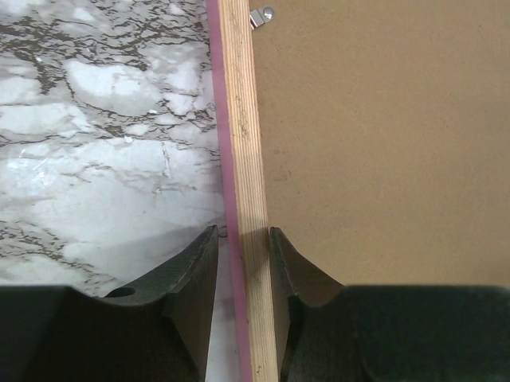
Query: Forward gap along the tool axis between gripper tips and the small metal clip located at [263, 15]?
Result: About 98 mm
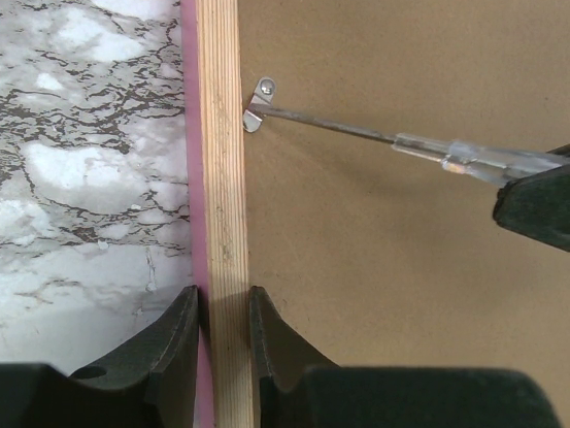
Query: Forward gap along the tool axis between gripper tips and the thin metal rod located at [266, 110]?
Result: About 55 mm
